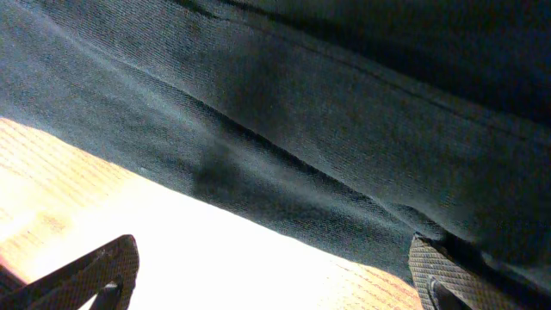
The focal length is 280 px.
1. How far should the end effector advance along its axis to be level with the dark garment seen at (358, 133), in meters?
About 0.008 m.
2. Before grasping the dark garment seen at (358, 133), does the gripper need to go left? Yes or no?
No.
